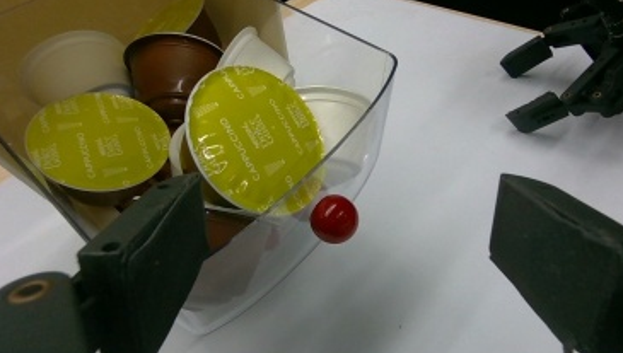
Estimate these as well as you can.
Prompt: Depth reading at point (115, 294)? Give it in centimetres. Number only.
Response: 6.4

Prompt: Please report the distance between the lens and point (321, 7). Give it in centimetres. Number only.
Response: 52.3

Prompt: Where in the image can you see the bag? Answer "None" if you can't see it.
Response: None

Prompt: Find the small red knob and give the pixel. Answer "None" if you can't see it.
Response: (335, 219)

